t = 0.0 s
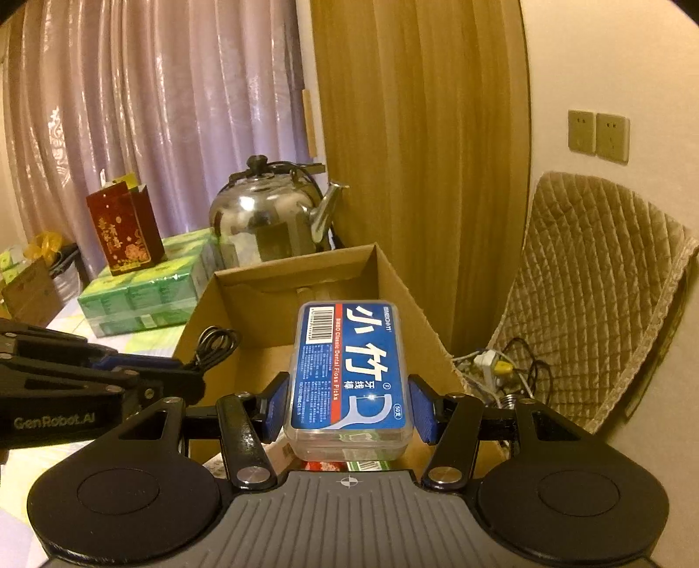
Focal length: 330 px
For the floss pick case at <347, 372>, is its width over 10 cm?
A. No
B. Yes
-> A
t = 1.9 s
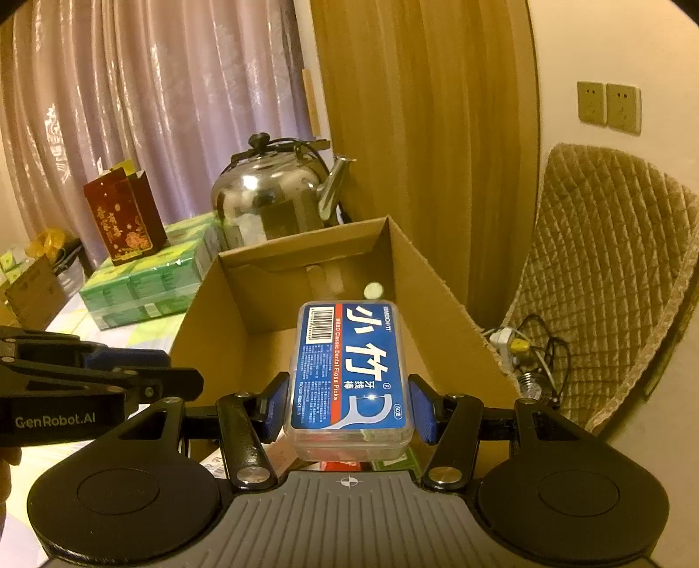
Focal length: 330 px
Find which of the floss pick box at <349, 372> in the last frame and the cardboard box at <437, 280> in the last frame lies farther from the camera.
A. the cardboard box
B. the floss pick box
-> A
